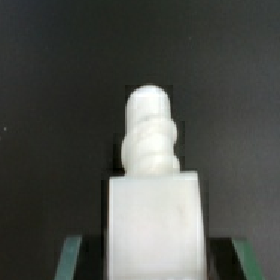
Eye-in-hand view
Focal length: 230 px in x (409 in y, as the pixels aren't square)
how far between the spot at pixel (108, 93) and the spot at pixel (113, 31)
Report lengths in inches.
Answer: Just about 1.0 inches.
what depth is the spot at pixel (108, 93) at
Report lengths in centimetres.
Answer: Roughly 13.5 centimetres from the viewpoint.
